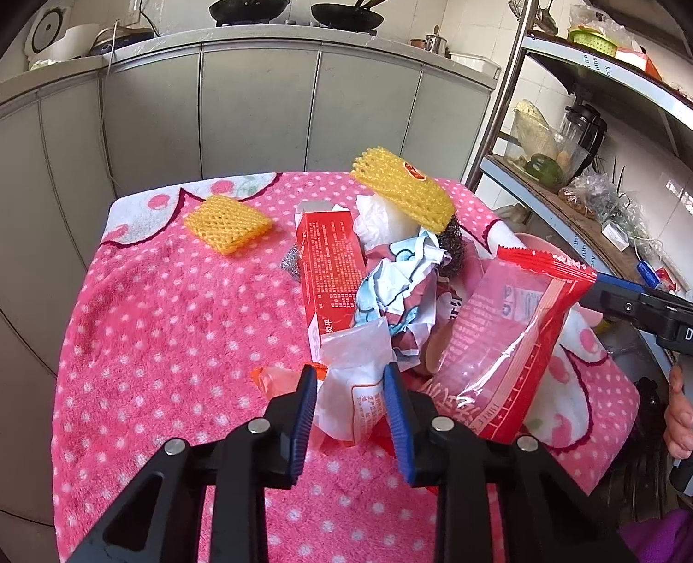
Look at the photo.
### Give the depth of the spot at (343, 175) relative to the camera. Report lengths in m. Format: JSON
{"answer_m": 0.370}

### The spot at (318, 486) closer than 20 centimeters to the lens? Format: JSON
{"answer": true}

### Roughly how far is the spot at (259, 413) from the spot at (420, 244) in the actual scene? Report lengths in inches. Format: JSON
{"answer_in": 5.2}

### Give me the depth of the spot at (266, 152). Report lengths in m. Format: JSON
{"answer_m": 0.941}

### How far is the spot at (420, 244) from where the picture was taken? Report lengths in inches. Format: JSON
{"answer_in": 6.0}

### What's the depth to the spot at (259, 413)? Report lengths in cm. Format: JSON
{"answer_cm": 14.7}

